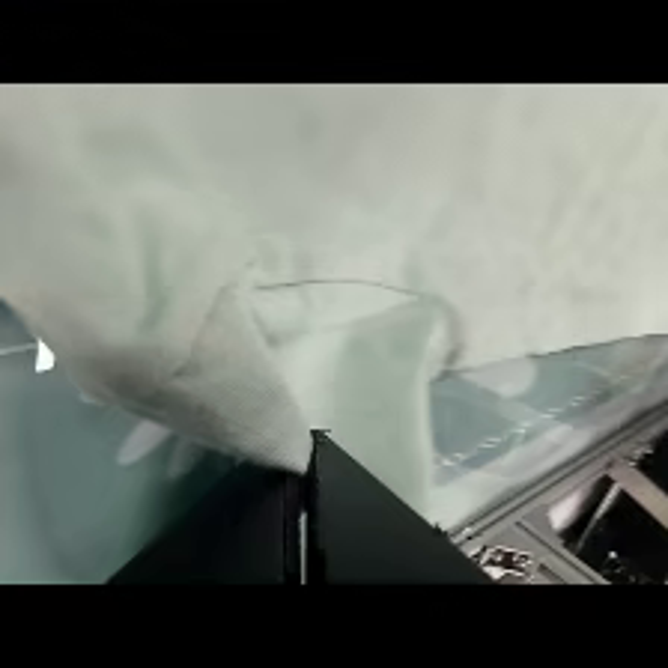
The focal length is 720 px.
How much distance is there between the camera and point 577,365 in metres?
0.423

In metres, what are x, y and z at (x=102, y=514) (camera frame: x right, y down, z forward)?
(-0.059, 0.048, 0.204)

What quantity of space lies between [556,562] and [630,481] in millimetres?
162

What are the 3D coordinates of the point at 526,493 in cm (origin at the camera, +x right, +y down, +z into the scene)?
(14.6, 10.1, 48.8)

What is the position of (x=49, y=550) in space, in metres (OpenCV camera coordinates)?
(-0.072, 0.056, 0.196)

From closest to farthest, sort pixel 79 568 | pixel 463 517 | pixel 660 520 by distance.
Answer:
pixel 79 568 < pixel 463 517 < pixel 660 520

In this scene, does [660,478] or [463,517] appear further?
[660,478]

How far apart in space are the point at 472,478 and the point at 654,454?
0.331 meters

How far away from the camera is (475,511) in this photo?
43.4 centimetres

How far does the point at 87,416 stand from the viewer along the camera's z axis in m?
0.180

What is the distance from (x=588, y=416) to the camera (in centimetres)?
49.9

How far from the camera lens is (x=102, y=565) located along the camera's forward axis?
215 millimetres

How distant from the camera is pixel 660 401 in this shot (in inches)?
24.82

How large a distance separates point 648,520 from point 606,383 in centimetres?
21.0

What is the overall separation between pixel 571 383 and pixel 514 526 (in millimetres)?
109

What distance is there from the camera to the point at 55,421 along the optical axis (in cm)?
17.4

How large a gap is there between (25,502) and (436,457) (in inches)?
8.53

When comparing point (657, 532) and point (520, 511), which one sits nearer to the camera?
point (520, 511)

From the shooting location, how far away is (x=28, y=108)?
0.129 m

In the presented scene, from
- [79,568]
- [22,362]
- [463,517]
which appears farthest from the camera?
[463,517]

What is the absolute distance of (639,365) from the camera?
1.702 ft

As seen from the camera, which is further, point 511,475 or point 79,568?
point 511,475
